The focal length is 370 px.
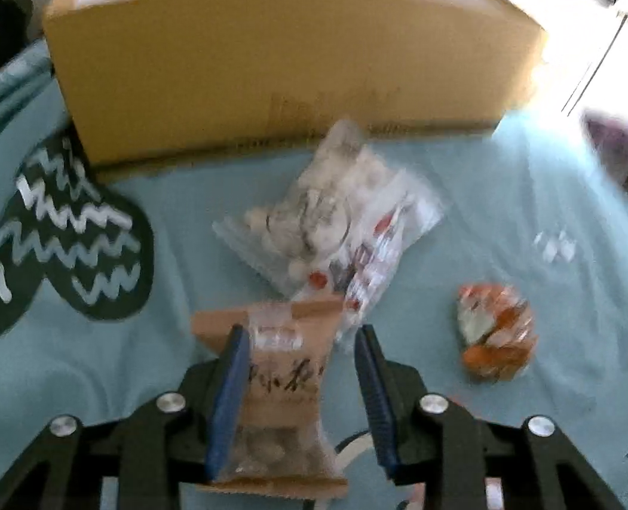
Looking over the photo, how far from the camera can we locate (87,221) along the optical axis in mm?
176

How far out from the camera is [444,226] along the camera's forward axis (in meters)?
0.224

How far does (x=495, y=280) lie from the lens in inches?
8.22

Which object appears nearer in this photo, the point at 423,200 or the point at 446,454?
the point at 446,454

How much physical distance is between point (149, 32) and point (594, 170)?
1.318ft

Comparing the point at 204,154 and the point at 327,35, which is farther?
the point at 204,154

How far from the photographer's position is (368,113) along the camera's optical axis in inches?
9.06

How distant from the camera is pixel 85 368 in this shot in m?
0.143

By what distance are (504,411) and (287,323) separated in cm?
13.0

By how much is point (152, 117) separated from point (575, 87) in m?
1.193

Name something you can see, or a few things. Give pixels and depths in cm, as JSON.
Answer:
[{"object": "brown snack packet", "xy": [279, 387], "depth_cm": 13.5}, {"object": "teal cloth", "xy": [569, 195], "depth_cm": 26.3}]

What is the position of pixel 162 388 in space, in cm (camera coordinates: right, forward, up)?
(-6.8, 14.8, -6.1)

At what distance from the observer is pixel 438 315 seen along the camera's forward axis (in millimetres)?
192

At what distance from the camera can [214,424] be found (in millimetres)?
75

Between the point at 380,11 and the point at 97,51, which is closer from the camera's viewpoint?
the point at 97,51

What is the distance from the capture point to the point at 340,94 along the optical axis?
8.20 inches

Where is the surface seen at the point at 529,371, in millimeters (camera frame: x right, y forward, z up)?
(127, 181, -69)

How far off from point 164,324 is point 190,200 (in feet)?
0.249
